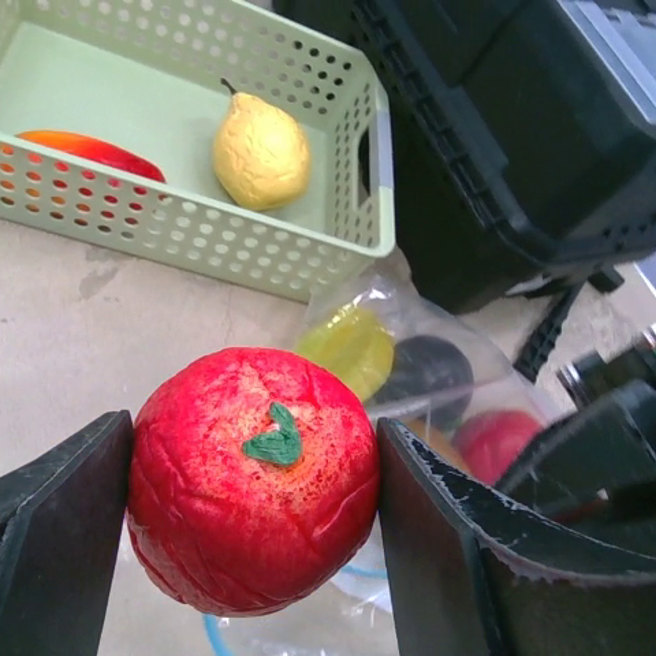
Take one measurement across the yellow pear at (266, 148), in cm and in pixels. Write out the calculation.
Real size ≈ 6.9 cm
Edges: (213, 141), (310, 154)
Size in pixels = √((310 - 213)² + (154 - 141)²) = 98 px
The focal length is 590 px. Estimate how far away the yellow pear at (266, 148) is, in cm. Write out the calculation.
Distance = focal length × real size / size in pixels = 590 × 6.9 / 98 = 41.5 cm
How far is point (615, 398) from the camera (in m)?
0.149
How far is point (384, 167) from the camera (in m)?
0.418
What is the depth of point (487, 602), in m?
0.069
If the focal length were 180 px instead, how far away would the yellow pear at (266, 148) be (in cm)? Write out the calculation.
Distance = focal length × real size / size in pixels = 180 × 6.9 / 98 = 12.7 cm
